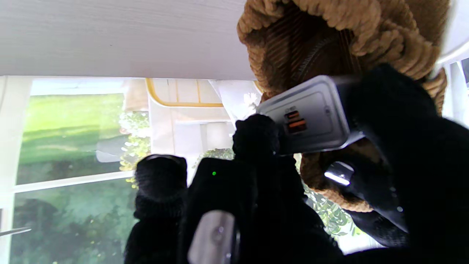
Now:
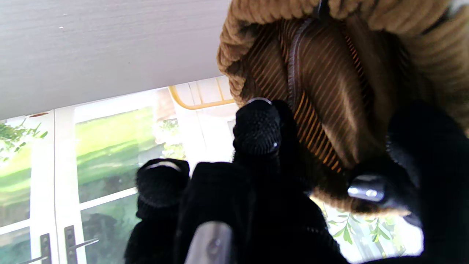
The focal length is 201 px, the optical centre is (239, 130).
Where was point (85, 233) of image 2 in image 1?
[16, 219]
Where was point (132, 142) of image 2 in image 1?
[94, 127]
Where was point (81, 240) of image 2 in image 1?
[9, 227]
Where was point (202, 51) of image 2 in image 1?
[188, 51]
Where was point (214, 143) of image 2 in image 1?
[184, 143]
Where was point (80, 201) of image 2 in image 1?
[17, 183]
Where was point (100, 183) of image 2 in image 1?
[46, 165]
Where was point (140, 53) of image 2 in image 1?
[125, 38]
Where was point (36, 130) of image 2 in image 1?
out of view
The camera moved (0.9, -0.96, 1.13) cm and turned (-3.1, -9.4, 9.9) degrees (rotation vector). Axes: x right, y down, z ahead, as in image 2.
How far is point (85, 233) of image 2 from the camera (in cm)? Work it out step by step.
Match in image 1: (16, 219)
Lens distortion: too large to triangulate
Depth by eye: about 36.6 cm
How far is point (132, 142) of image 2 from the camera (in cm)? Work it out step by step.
Match in image 1: (94, 127)
Lens distortion: small
With the camera's turn undone = (94, 127) rotated by (3.1, 9.4, -9.9) degrees = (140, 137)
Shift in x = 140 - 132 = 8 px, too small to triangulate
Depth by eye: about 42.7 cm
